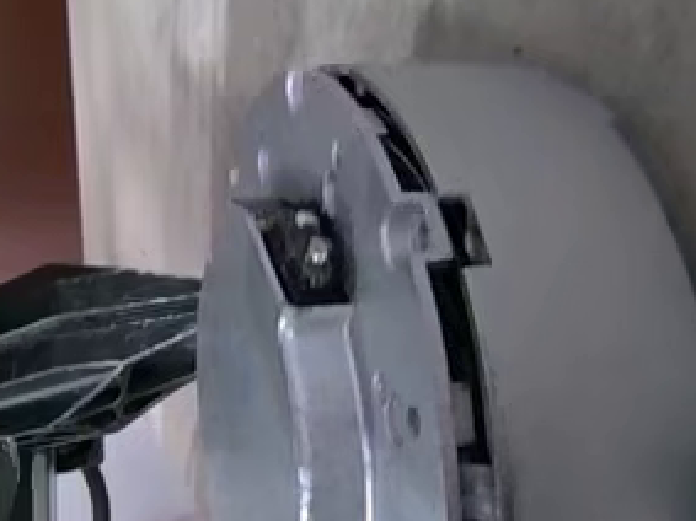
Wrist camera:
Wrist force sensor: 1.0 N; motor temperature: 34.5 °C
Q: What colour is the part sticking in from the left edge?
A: Mostly black
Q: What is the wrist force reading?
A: 1.0 N
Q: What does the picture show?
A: A close-up of a round grey object with a metal end plate that has a dark recess in it, with a scuffed black part reaching in from the left.
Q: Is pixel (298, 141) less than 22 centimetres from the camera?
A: yes
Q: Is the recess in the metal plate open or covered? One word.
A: Open
